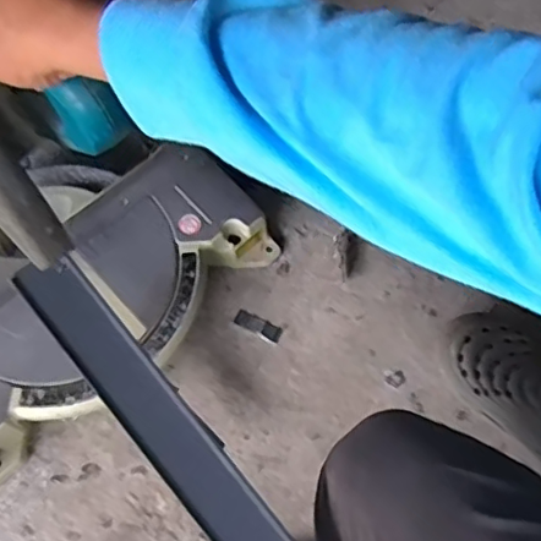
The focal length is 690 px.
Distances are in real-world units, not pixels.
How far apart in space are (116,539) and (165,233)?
35.6 cm

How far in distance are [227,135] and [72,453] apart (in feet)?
1.954

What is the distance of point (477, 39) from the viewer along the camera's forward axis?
0.264 m

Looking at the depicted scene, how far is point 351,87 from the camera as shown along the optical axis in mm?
284

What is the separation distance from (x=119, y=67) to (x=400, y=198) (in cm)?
16.5

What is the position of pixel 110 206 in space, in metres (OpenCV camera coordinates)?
(-0.188, -0.075, 0.833)

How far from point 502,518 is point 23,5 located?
443mm

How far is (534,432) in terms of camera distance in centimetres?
73.5

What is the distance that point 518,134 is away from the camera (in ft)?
0.798

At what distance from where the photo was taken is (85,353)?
57.5 centimetres

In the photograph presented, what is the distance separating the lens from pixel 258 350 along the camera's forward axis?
85.7cm

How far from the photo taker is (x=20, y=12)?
15.28 inches

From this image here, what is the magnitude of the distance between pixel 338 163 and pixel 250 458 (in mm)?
574

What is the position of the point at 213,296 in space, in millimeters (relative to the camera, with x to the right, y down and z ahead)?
(-71, 33, 879)

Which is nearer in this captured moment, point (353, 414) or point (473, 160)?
point (473, 160)

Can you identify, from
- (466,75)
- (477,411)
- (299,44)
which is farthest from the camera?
(477,411)

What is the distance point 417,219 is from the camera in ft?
0.945

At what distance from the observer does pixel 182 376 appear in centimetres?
84.5

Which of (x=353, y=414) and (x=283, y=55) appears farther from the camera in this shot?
(x=353, y=414)

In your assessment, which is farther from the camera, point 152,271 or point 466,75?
point 152,271

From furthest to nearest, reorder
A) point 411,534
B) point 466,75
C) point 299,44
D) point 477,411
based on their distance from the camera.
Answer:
point 477,411
point 411,534
point 299,44
point 466,75

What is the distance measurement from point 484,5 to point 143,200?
2.103ft

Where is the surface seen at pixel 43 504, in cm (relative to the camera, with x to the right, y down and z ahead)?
(-25.6, 26.5, 78.5)
